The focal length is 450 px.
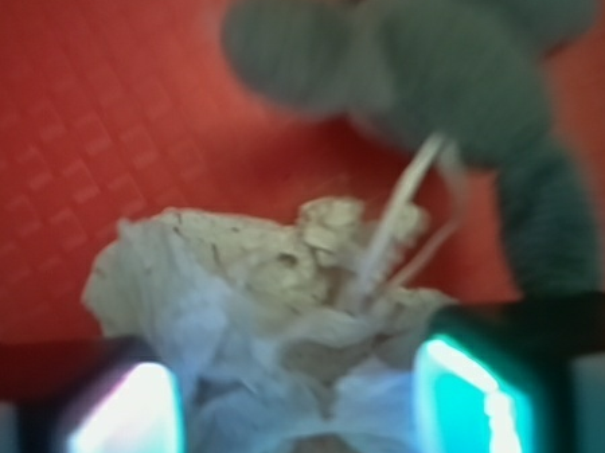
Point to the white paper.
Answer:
[257,288]

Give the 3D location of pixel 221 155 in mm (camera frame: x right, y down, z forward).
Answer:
(-18, -16, 99)

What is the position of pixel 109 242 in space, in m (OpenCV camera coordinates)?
(-0.043, 0.004, 0.099)

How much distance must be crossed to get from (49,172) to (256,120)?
0.049 metres

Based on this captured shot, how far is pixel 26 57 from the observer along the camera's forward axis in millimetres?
96

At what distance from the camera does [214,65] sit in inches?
3.85

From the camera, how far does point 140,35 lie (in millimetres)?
97

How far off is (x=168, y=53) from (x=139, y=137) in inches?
0.79

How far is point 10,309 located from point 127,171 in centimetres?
4.2

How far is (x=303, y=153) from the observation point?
0.325ft

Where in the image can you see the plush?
[457,59]

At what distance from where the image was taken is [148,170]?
99mm

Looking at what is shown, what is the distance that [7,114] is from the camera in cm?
9.7

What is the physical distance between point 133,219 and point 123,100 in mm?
27

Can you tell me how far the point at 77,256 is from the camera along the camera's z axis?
99 mm

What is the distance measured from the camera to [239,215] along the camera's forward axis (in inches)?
3.88
